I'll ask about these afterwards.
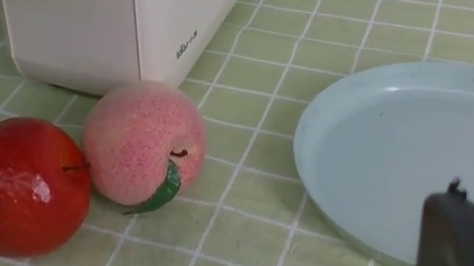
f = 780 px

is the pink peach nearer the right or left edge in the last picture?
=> Left.
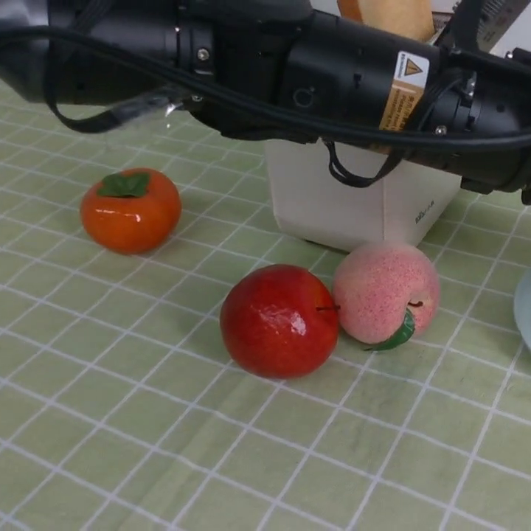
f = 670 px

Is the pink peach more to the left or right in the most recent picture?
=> Right.
